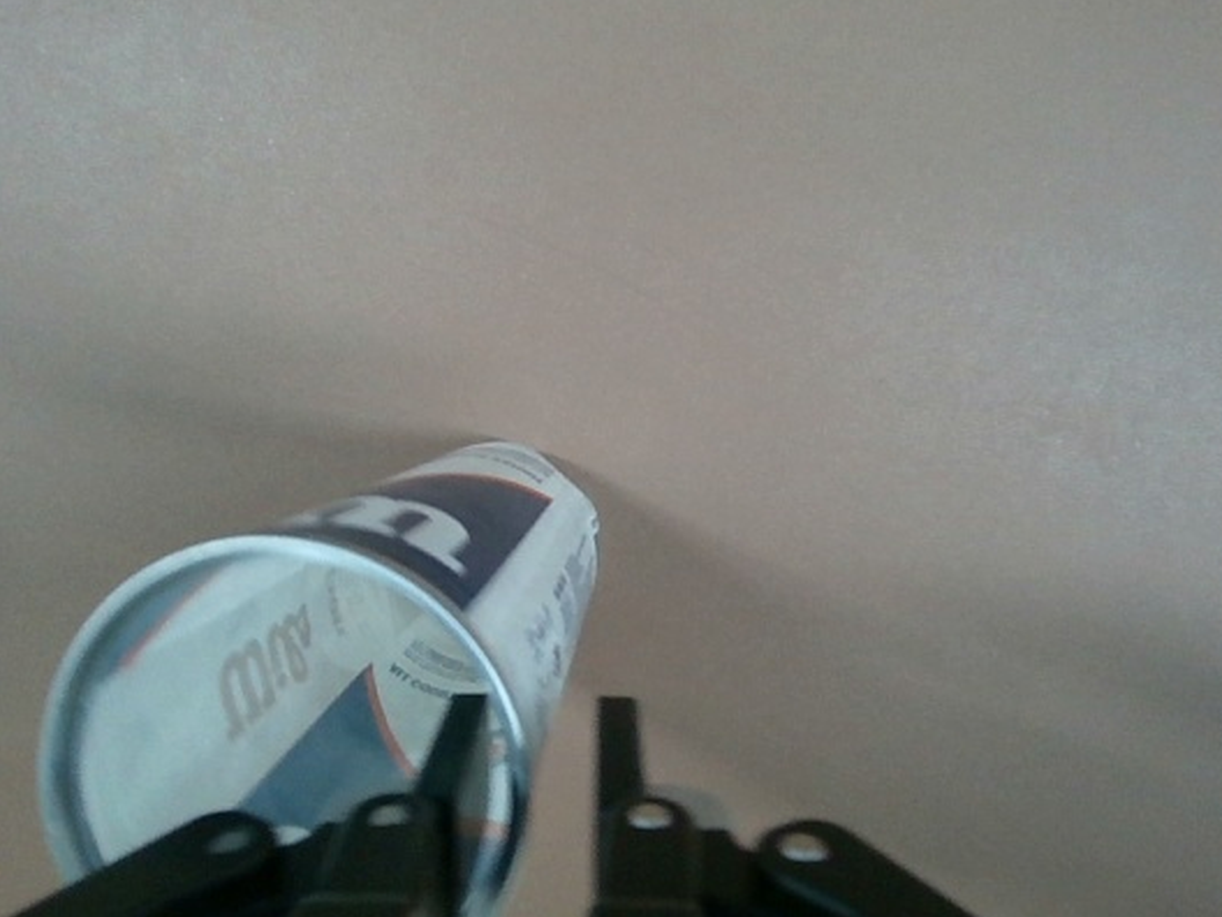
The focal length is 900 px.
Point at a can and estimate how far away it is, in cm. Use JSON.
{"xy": [274, 672], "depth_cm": 20.1}
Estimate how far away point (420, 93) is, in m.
0.323
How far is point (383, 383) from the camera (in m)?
0.334
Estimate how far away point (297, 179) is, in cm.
32.9
